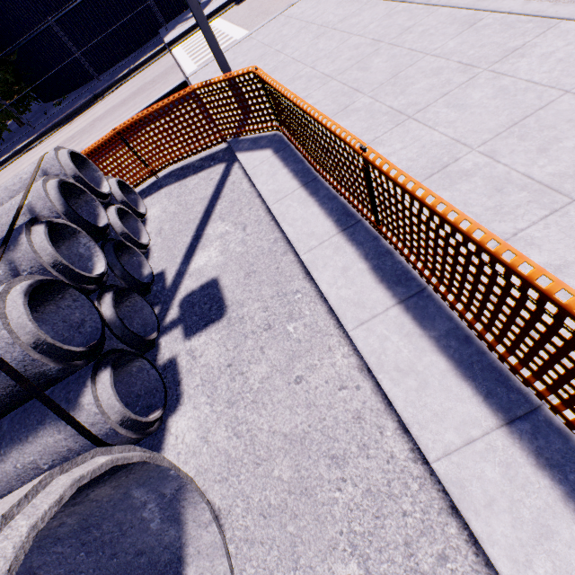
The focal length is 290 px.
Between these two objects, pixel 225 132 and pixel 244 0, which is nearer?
pixel 225 132

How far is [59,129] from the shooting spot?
15.3 meters

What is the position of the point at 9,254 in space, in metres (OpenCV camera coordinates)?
(-2.99, -0.35, 3.09)

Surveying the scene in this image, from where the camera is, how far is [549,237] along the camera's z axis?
2670mm

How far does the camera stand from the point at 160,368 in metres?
3.85

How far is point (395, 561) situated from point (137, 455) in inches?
80.5

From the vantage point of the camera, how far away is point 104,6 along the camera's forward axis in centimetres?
1653

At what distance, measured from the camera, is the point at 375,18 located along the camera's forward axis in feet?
21.8

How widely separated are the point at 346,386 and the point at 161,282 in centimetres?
352

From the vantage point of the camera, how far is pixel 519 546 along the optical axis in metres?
1.79

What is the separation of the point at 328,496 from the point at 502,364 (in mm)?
1796

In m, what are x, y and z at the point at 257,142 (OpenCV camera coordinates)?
(-0.60, -2.90, 5.75)

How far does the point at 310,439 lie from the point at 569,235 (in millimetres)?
3018

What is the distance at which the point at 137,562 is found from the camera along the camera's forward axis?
2.57 m

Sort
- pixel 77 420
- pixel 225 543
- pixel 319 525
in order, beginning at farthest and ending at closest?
pixel 77 420, pixel 225 543, pixel 319 525

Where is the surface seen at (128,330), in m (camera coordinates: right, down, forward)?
(-1.98, 0.53, 3.59)

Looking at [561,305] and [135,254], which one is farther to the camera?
[135,254]

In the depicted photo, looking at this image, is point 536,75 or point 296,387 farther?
point 536,75

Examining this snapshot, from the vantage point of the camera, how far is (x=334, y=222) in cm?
381

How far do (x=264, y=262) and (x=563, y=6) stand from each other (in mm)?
5822

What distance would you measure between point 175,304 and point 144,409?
1519 mm

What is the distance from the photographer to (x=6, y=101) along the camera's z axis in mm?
18156

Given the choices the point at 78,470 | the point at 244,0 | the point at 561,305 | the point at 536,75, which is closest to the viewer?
the point at 561,305
